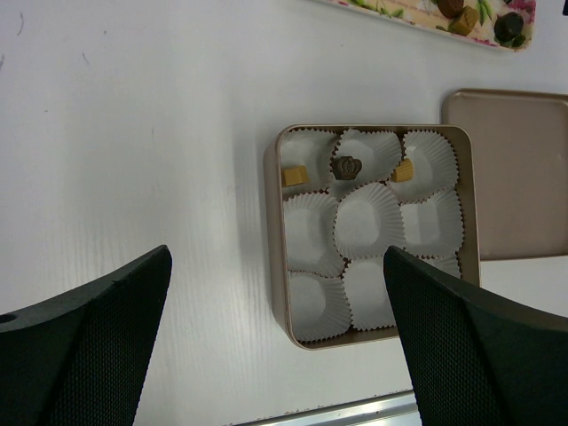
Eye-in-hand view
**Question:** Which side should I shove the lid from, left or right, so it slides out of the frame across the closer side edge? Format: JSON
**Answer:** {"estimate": "left"}

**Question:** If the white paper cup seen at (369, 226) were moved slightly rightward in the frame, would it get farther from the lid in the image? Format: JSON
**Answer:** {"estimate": "no"}

